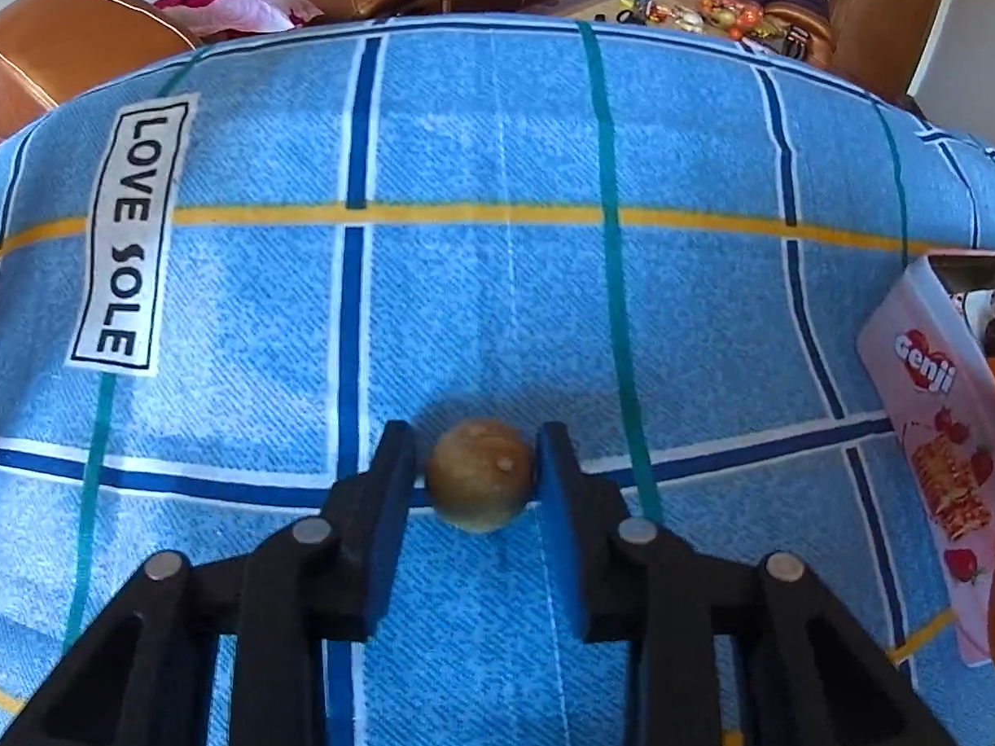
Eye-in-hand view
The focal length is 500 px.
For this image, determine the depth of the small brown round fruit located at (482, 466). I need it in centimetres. 10.5 centimetres
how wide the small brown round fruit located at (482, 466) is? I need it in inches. 1.0 inches
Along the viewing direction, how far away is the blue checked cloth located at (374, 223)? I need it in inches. 5.7 inches
